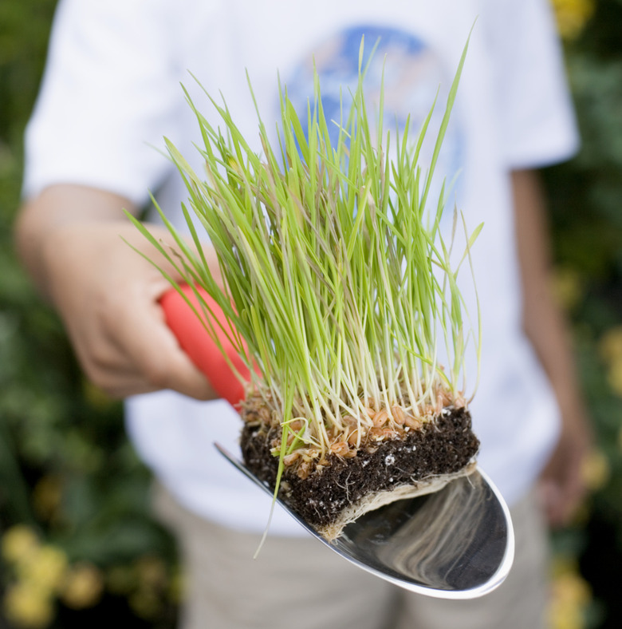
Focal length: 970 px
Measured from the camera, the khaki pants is 79.4 centimeters away.
